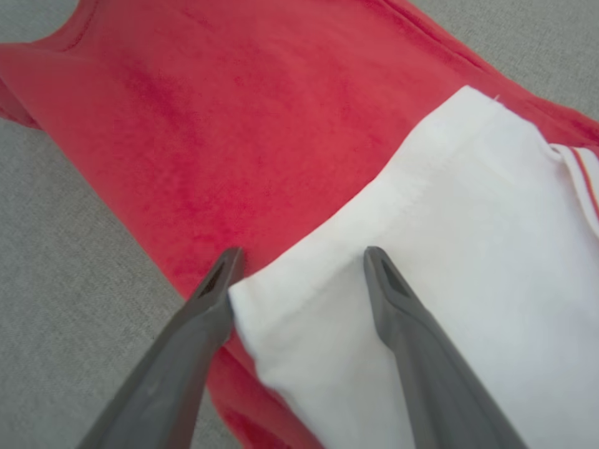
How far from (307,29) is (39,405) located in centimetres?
19.0

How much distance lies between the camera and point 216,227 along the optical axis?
11.5 cm

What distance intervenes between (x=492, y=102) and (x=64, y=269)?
0.189 m

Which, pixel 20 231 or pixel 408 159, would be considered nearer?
pixel 408 159

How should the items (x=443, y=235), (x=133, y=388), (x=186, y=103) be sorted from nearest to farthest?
(x=133, y=388) → (x=443, y=235) → (x=186, y=103)

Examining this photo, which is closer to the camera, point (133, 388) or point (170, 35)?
point (133, 388)

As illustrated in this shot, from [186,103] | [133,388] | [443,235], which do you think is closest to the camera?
[133,388]

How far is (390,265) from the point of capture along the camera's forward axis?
0.298 ft

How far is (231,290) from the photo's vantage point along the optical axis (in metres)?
0.089

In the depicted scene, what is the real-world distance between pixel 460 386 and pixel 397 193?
0.232 ft

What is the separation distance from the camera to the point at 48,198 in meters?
0.140

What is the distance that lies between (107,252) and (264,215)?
6.8 centimetres

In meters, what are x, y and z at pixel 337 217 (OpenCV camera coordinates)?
(0.014, -0.003, 0.113)

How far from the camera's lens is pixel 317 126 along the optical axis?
0.408 feet

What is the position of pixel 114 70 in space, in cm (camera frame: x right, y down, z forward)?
(-8.2, -6.8, 13.6)

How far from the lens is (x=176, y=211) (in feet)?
0.381

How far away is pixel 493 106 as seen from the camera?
4.66 inches

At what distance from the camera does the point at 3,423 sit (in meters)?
0.119

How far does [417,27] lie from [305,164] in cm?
9.0

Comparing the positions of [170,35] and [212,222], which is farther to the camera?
[170,35]

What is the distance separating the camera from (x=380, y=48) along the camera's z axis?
135 mm

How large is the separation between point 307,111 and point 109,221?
0.095 metres

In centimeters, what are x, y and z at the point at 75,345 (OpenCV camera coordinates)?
(-8.7, 4.7, 12.0)
